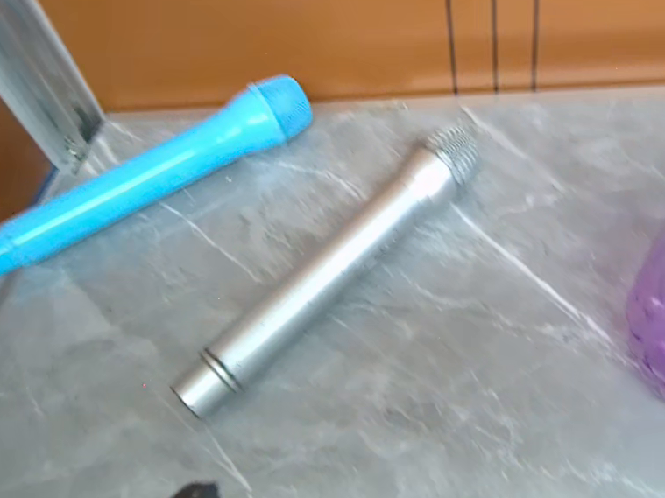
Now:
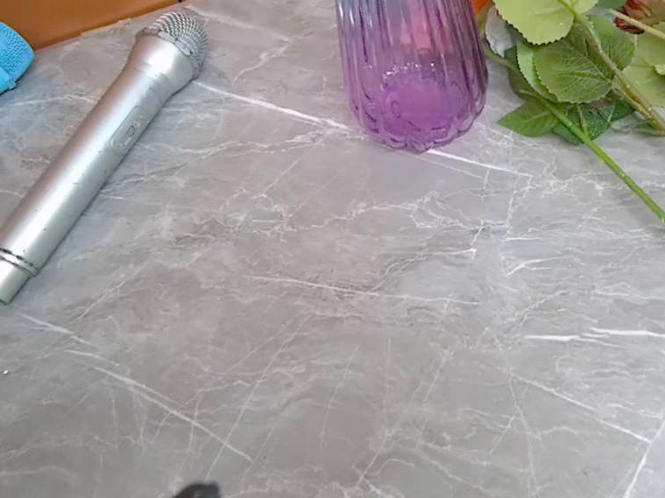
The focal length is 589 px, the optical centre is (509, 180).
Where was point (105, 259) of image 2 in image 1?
[309, 402]
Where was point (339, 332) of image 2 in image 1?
out of view
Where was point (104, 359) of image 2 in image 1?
out of view
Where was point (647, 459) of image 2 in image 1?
out of view
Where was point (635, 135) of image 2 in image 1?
out of view
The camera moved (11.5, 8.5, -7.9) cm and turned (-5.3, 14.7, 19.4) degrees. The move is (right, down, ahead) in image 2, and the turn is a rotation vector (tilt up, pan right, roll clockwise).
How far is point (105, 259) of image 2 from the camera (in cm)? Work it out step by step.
Match in image 1: (309, 402)
Lens distortion: small, but non-square pixels can throw off triangulation
Depth by eye: about 39.5 cm
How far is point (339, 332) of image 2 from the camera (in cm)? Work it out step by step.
Match in image 1: out of view, so can't triangulate
Depth by eye: about 35.9 cm
